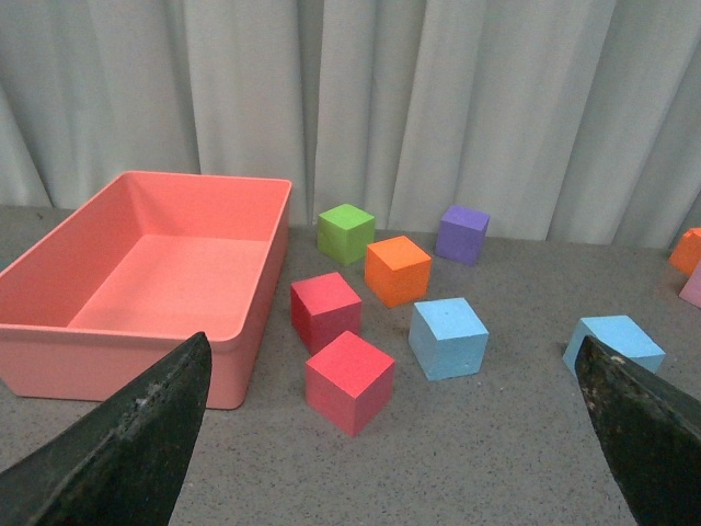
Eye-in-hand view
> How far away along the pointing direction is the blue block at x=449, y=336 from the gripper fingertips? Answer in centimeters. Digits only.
26.3
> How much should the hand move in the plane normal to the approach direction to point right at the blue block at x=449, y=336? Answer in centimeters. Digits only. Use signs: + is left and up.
(-8.9, -20.7)
